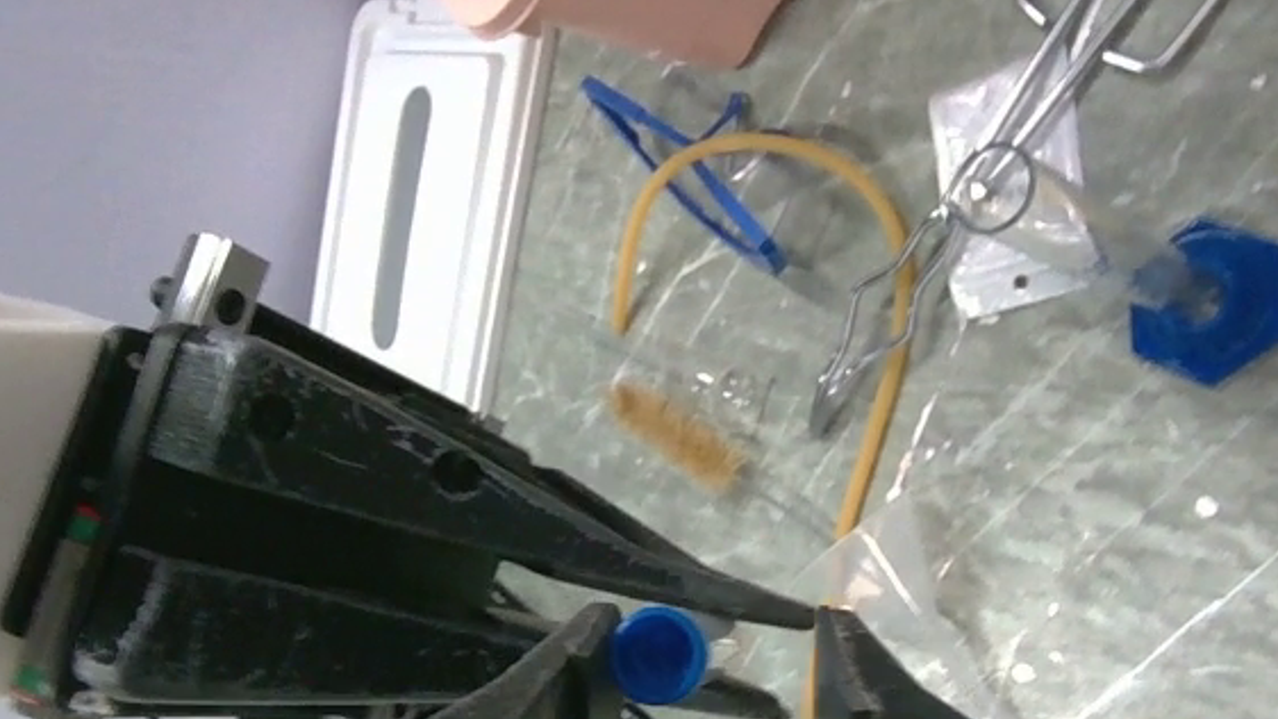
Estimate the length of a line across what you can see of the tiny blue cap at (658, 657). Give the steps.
True span ~ 1.4 cm
Edge pixels: (658, 606), (658, 704)
Apparent span = 704 - 606 = 98 px
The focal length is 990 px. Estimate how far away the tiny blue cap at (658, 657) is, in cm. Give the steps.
Distance = focal length * true span / apparent span = 990 * 1.4 / 98 = 14.1 cm
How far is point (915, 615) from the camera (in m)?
0.417
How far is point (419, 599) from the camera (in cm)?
19.5
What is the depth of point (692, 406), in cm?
50.0
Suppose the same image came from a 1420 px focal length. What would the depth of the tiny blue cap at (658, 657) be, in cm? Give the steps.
Distance = focal length * true span / apparent span = 1420 * 1.4 / 98 = 20.3 cm
